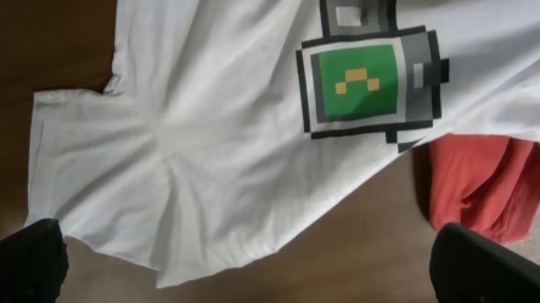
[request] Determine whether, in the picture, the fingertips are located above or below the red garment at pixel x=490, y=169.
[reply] below
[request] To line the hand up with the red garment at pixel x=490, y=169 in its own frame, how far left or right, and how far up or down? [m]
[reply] right: 0.208 m and down: 0.127 m
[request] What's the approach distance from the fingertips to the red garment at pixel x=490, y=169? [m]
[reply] 0.213 m
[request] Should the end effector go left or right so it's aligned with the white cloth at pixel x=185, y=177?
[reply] left
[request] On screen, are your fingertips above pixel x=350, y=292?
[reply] yes
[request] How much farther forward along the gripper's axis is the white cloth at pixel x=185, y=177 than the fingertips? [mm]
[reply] 246 mm
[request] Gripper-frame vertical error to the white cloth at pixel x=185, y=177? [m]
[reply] down: 0.159 m
